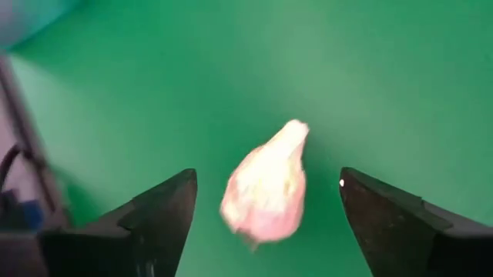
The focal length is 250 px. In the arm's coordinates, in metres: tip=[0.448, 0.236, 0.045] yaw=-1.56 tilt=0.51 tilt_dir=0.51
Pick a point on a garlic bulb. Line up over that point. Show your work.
Garlic bulb: at (264, 195)
Spot straight below the gripper: (274, 178)
Gap right in the picture ≈ -0.005 m
Gap up in the picture ≈ -0.008 m
Picture right, in the arm's axes = (cos(yaw), sin(yaw)) = (cos(-1.56), sin(-1.56)) = (0.011, -1.000)
Picture up, in the arm's axes = (-sin(yaw), cos(yaw)) = (1.000, 0.011)
Move = gap right · picture right + gap up · picture up = -0.005 · (0.011, -1.000) + (-0.008) · (1.000, 0.011) = (-0.008, 0.005) m
Goal = tip + move = (0.448, 0.236) + (-0.008, 0.005) = (0.440, 0.241) m
Distance to move = √((-0.008)² + 0.005²) = 0.009 m
Already lined up (within 0.02 m)? 0.009 < 0.02, so yes
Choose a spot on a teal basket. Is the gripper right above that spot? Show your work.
Teal basket: at (26, 15)
Spot straight below the gripper: (274, 178)
Gap right in the picture ≈ -0.176 m
Gap up in the picture ≈ 0.112 m
Picture right, in the arm's axes = (cos(yaw), sin(yaw)) = (cos(-1.56), sin(-1.56)) = (0.011, -1.000)
Picture up, in the arm's axes = (-sin(yaw), cos(yaw)) = (1.000, 0.011)
Move = gap right · picture right + gap up · picture up = -0.176 · (0.011, -1.000) + 0.112 · (1.000, 0.011) = (0.110, 0.177) m
Goal = tip + move = (0.448, 0.236) + (0.110, 0.177) = (0.558, 0.413) m
Distance to move = √(0.110² + 0.177²) = 0.208 m
Lined up (within 0.02 m)? 0.208 ≥ 0.02, so no
